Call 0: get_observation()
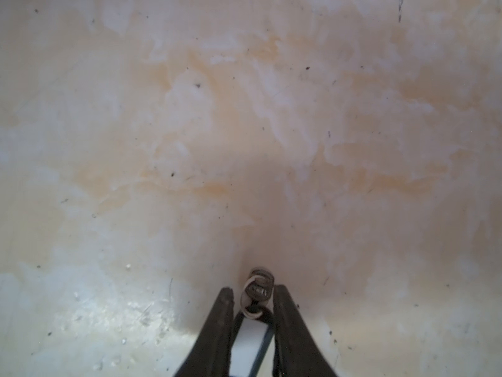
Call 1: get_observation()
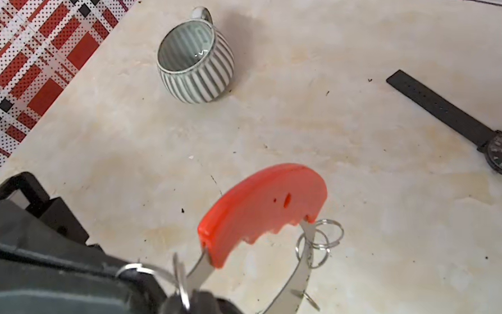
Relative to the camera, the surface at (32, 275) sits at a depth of 10.9 centimetres.
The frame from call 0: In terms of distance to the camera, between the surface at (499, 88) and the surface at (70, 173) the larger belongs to the surface at (499, 88).
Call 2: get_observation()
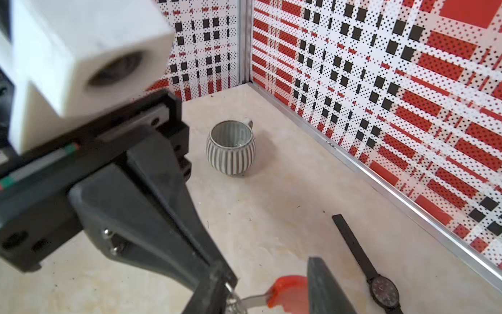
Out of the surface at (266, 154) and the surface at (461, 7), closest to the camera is the surface at (461, 7).
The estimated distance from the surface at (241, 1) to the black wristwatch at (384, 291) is 72.0 centimetres.
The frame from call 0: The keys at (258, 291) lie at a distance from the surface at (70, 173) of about 10.4 centimetres.
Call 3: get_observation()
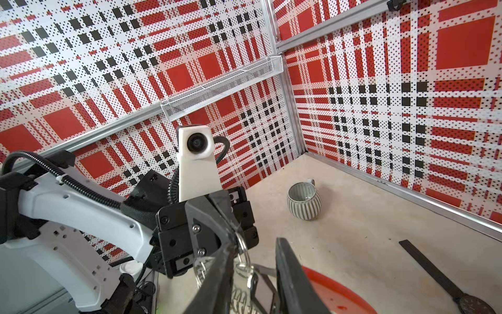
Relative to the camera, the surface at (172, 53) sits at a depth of 59.2 centimetres.
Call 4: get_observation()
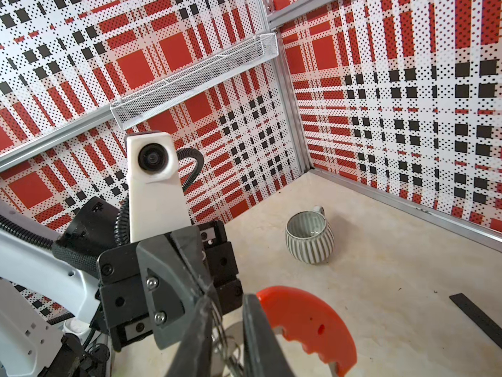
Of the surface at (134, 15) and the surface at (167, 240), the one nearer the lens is the surface at (167, 240).
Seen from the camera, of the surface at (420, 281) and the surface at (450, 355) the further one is the surface at (420, 281).
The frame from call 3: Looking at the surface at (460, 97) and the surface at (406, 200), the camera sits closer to the surface at (460, 97).
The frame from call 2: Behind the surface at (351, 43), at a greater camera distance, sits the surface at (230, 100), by 22.3 centimetres.
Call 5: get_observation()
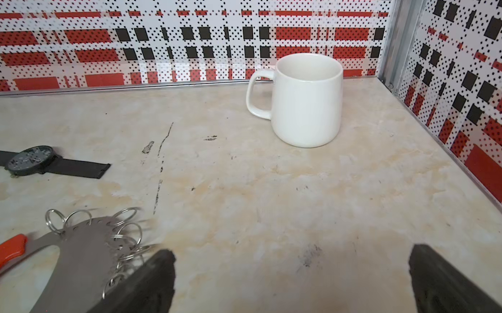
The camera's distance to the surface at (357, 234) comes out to 21.6 centimetres.
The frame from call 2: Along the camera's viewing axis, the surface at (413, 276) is 37.8 centimetres out.
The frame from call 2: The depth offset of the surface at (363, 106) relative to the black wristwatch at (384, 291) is 17.2 centimetres.
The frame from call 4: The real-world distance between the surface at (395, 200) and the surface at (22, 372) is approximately 76.8 centimetres.
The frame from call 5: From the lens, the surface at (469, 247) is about 19.4 centimetres away.
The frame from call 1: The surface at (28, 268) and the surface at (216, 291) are 31.6 centimetres apart.
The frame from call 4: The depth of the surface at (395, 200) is 62.1 centimetres.
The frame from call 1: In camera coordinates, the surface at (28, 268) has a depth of 11.1 centimetres.
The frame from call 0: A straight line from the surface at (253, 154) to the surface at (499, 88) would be 15.5 centimetres long.
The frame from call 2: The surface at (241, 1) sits 67.8 centimetres from the camera.
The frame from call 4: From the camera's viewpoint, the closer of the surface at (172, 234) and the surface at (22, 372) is the surface at (172, 234).
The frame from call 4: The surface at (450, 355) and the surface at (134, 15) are 84.0 centimetres apart.
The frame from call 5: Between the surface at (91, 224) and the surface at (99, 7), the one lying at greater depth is the surface at (99, 7).
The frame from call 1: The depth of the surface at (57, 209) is 17.3 centimetres.
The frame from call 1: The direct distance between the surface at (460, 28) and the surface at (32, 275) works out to 48.3 centimetres.
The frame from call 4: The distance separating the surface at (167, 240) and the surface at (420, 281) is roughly 46.1 centimetres.
